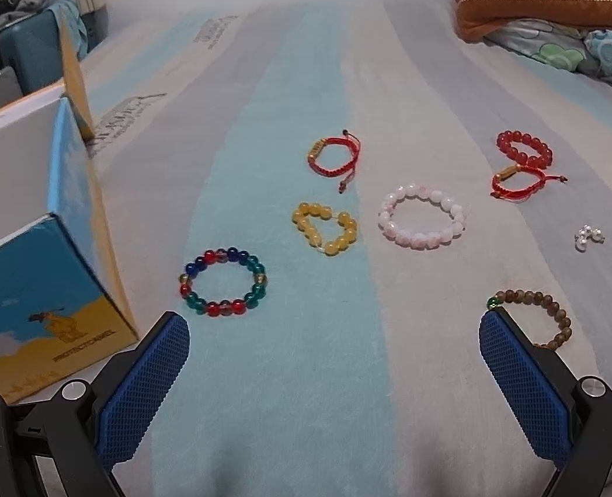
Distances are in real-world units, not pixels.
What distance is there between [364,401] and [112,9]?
154.5cm

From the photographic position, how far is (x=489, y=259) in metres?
0.26

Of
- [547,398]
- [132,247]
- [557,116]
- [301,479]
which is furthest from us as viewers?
[557,116]

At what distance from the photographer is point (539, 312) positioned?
21.8cm

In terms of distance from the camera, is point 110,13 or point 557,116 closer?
point 557,116

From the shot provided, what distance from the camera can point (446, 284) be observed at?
24.5 cm

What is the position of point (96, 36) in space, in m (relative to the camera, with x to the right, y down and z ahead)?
(-0.864, -0.815, 1.071)

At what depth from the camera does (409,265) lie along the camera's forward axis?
261mm

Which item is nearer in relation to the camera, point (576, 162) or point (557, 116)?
point (576, 162)

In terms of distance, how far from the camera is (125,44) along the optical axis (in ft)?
2.97

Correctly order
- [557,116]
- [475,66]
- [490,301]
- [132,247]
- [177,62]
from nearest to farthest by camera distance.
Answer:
[490,301] < [132,247] < [557,116] < [475,66] < [177,62]

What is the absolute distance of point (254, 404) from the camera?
0.657ft

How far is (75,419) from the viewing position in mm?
59

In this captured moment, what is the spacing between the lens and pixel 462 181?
0.32 metres

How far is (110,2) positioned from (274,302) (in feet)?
4.78

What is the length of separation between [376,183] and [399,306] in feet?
0.45

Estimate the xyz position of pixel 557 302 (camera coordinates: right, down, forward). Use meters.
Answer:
(0.186, 0.045, 0.219)

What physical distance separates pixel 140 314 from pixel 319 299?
13.5 centimetres

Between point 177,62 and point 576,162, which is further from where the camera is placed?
point 177,62

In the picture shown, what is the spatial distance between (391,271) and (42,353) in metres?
0.26

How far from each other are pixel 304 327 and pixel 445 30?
969 millimetres

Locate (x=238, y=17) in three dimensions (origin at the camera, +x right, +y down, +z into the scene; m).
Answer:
(-0.234, -0.738, 0.973)

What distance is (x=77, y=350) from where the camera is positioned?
0.666 feet
